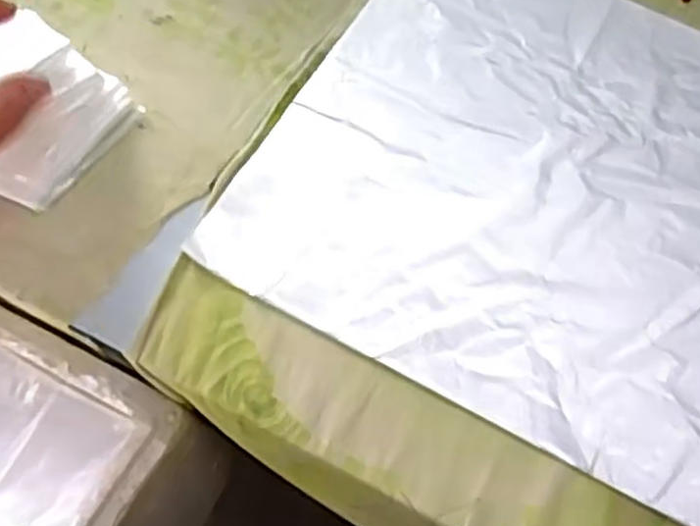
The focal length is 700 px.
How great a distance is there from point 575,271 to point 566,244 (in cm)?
1.8

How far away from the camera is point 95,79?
45.3 centimetres

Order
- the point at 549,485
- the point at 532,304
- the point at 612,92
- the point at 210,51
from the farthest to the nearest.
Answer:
the point at 210,51, the point at 612,92, the point at 532,304, the point at 549,485

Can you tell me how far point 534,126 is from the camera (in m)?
0.435

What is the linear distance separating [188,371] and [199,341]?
17mm

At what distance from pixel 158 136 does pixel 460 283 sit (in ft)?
0.694

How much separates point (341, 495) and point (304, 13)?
315 mm

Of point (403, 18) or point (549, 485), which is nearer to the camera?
point (549, 485)

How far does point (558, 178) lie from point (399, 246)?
0.355 ft

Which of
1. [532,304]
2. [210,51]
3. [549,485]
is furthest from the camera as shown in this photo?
[210,51]

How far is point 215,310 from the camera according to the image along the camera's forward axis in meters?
0.415

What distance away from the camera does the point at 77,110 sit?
1.484 feet

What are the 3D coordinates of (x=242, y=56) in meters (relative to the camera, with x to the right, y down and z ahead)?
(-0.068, -0.136, 0.483)

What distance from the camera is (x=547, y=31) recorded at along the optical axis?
46.4cm

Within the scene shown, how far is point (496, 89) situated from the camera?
450 millimetres

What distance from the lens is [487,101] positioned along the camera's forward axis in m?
0.448

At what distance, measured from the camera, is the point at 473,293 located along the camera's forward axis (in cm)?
39.8

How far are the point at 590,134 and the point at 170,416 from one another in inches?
12.34

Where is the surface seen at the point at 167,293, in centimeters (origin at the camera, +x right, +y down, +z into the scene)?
(-10.1, 1.8, 42.0)

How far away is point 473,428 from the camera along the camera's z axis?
369mm

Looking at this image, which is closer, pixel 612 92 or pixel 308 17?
pixel 612 92

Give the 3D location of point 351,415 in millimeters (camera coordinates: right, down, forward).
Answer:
(2, 82, 382)

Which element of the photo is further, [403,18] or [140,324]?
[403,18]
